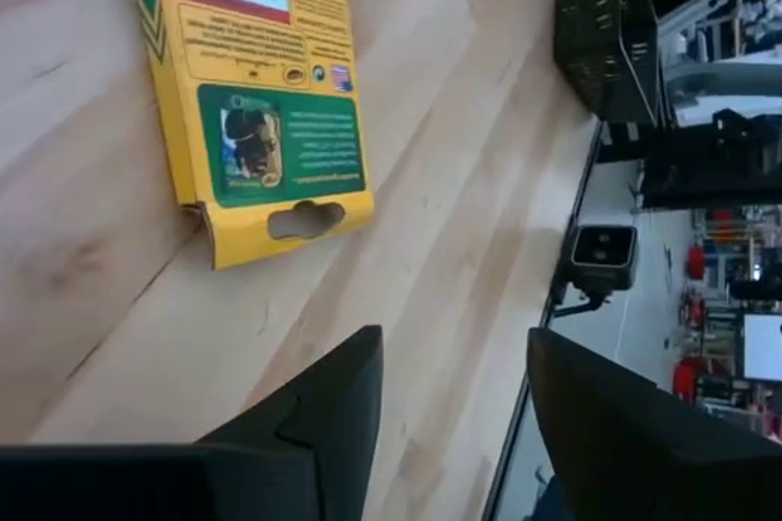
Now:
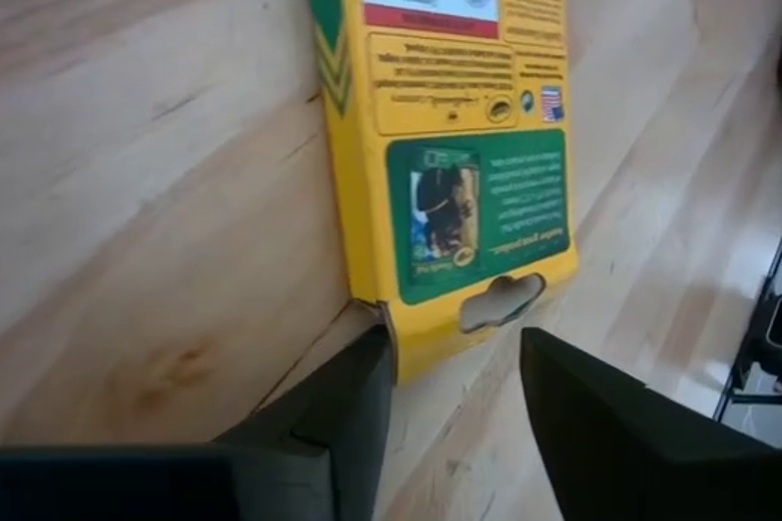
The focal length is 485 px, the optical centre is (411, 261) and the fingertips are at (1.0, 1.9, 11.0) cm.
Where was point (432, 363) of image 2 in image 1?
[250, 257]
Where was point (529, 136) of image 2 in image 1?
[322, 99]
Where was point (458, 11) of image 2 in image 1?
out of view
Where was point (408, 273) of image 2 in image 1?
[222, 184]
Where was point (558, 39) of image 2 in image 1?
[343, 32]
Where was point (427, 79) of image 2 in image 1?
[230, 44]
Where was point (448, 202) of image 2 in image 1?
[254, 136]
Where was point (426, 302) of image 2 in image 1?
[238, 208]
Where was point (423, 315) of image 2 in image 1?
[236, 217]
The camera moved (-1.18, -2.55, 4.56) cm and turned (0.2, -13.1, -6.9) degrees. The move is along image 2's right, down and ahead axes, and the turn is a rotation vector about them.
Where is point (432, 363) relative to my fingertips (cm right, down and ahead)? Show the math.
In image 1: (250, 257)
Lens distortion: small
Without the rotation = (250, 257) rotated by (-0.2, 13.1, 6.9) degrees = (368, 247)
Shift in y = 247 - 363 = -116 px
Pixels from centre = 247 - 261 = -14 px
Depth = (focal length · move down - pixels from centre · move ahead) / shift = (485 · (-2.55) - (-14) · 4.56) / (-116) = (-1236.75 - (-63.84)) / (-116) = -1172.91 / (-116) = 10.1 cm
Right of the camera = (x - centre x) · depth / focal length = (432 - 411) · 10.1 / 485 = 0.4 cm
Down from the camera = (y - centre y) · depth / focal length = (363 - 261) · 10.1 / 485 = 2.1 cm
Offset = (right, down, depth) - fingertips = (0.4, 2.1, 10.1) - (1.0, 1.9, 11.0) = (-0.6, 0.2, -0.9) cm
Between the fingers? yes
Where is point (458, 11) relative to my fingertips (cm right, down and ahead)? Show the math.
In image 1: out of view, so can't triangulate
Depth by eye ≈ 9.5 cm
Right of the camera = (x - centre x) · depth / focal length = (458 - 411) · 9.5 / 485 = 0.9 cm
Down from the camera = (y - centre y) · depth / focal length = (11 - 261) · 9.5 / 485 = -4.9 cm
Offset = (right, down, depth) - fingertips = (0.9, -4.9, 9.5) - (1.0, 1.9, 11.0) = (-0.1, -6.8, -1.5) cm
Between the fingers? no
